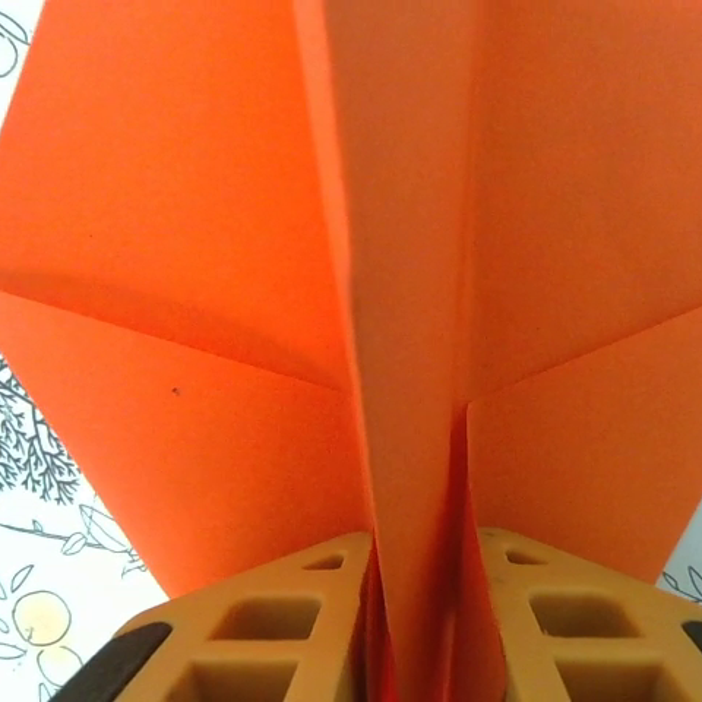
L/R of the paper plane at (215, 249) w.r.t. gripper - Left
